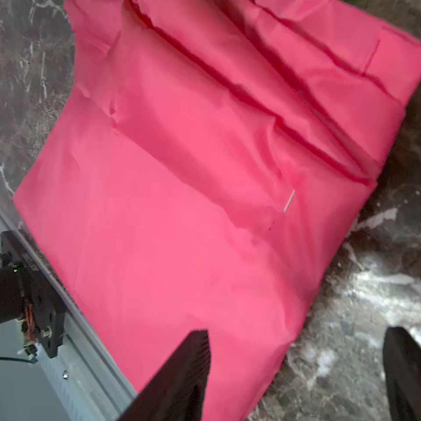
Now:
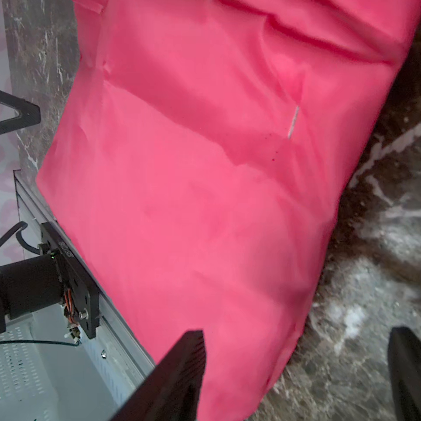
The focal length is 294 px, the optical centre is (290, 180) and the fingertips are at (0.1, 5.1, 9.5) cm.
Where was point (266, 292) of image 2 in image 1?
[254, 337]
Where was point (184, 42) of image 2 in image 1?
[197, 118]
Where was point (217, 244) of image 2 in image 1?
[213, 290]
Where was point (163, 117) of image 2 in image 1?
[168, 173]
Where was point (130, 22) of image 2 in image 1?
[143, 83]
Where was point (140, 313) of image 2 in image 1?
[127, 343]
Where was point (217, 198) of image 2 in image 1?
[216, 251]
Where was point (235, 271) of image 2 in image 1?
[229, 317]
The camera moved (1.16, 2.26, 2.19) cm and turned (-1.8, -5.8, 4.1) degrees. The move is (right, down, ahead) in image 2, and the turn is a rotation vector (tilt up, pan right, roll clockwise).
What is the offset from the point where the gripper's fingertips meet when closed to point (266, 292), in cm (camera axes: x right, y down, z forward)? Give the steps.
Same point in image 1: (254, 337)
Lens distortion: small, but non-square pixels can throw off triangulation
Estimated depth ≈ 11.5 cm
Right of the camera ≈ -0.9 cm
Down from the camera ≈ 4.1 cm
From the fingertips = (right, down, depth) − fingertips = (-0.9, 4.1, 11.5) − (0.1, 5.1, 9.5) = (-1.0, -1.0, 2.0) cm
Is that point where the fingertips would close? no
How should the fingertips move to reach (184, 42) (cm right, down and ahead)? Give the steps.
Same point in image 1: (197, 118)
Lens distortion: small
With the camera's turn undone = (197, 118) rotated by (1.8, 5.8, -4.1) degrees = (224, 116)
Parallax in y = 116 − 42 = 74 px
Pixels from centre = 116 − 180 = -64 px
Depth = (focal length × move down − pixels from centre × move ahead) ÷ parallax = (294 × 2.26 − (-64) × 2.19) ÷ 74 = (664.44 − (-140.16)) ÷ 74 = 804.6 ÷ 74 = 10.9 cm
Right of the camera ≈ -3.9 cm
Down from the camera ≈ -4.8 cm
From the fingertips = (right, down, depth) − fingertips = (-3.9, -4.8, 10.9) − (0.1, 5.1, 9.5) = (-4.0, -9.9, 1.4) cm
Is that point where the fingertips would close? no
